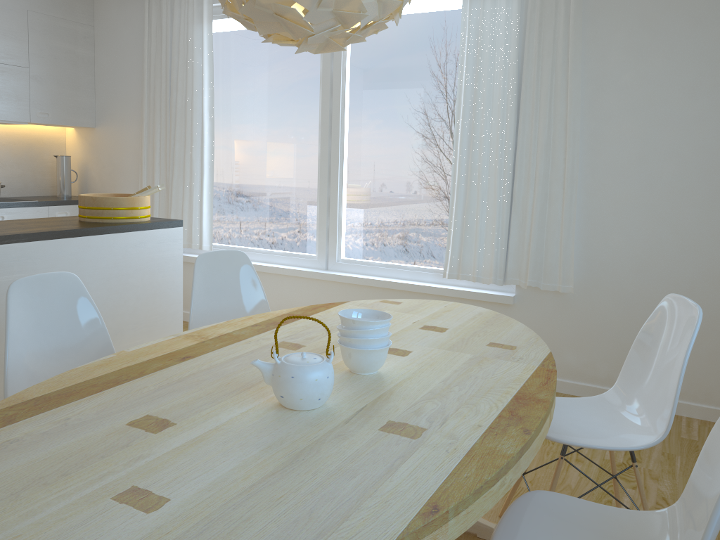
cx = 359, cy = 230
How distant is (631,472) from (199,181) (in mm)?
3499

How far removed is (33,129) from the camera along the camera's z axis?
5282mm

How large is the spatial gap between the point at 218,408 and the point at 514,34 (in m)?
2.88

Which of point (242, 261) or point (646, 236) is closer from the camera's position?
point (242, 261)

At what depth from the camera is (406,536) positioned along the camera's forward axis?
0.96m

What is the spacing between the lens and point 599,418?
2.14 meters

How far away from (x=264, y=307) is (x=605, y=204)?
6.49ft

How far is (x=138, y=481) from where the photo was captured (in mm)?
1091

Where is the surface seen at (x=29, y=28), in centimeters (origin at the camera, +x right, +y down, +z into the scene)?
(-254, -155, 478)

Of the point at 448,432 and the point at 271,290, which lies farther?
the point at 271,290

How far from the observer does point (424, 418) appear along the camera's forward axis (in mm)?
1409

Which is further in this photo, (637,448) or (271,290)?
(271,290)

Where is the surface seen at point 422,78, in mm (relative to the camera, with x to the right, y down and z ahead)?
(407, -984, 4021)

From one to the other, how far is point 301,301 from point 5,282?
213cm

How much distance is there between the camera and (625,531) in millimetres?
1454

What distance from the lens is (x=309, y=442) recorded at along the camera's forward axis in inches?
49.9

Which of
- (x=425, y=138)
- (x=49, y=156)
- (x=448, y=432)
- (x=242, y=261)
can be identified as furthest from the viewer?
(x=49, y=156)

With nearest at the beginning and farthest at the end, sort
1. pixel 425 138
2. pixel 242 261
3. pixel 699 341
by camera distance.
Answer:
pixel 242 261 → pixel 699 341 → pixel 425 138

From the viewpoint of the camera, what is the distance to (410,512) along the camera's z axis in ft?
3.34

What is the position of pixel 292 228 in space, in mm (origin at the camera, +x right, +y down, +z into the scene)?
(-501, -19, 4594)

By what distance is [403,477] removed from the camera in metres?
1.13

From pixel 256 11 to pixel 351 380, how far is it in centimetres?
96

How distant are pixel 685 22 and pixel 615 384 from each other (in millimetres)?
2041
